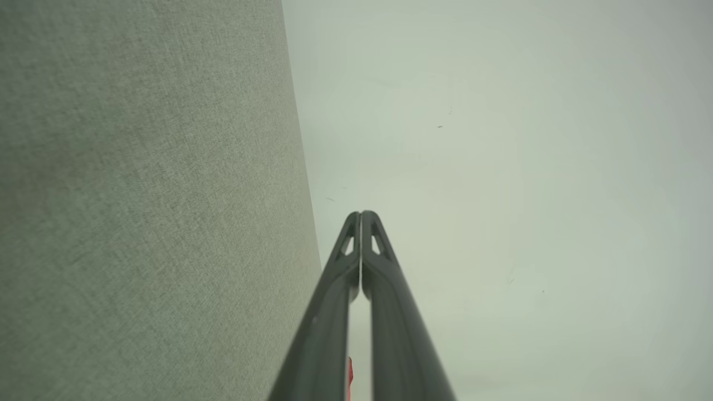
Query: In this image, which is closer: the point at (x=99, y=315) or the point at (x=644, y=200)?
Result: I'd say the point at (x=99, y=315).
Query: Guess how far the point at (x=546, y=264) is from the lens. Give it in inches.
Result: The point at (x=546, y=264) sits about 22.7 inches away.
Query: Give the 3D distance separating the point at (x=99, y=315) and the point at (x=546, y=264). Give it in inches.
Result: Straight line: 27.6 inches.
